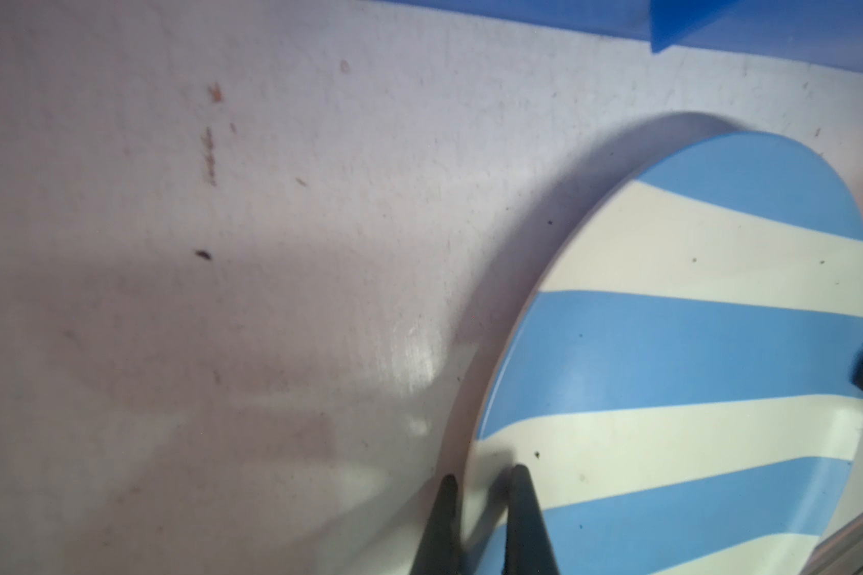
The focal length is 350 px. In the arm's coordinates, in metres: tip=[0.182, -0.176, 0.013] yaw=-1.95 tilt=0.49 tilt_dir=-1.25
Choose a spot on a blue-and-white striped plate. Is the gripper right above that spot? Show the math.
Blue-and-white striped plate: at (675, 404)
Going straight down, the gripper lands at: (457, 501)
Gap right in the picture ~ 0.076 m
Gap up in the picture ~ 0.015 m
Picture right, in the arm's axes = (cos(yaw), sin(yaw)) = (cos(-1.95), sin(-1.95)) = (-0.370, -0.929)
Picture up, in the arm's axes = (-sin(yaw), cos(yaw)) = (0.929, -0.370)
Move = gap right * picture right + gap up * picture up = 0.076 * (-0.370, -0.929) + 0.015 * (0.929, -0.370) = (-0.014, -0.076) m
Goal = tip + move = (0.182, -0.176) + (-0.014, -0.076) = (0.168, -0.252) m
Distance to move = sqrt((-0.014)**2 + (-0.076)**2) = 0.077 m
Lined up (within 0.02 m)? 0.077 >= 0.02, so no
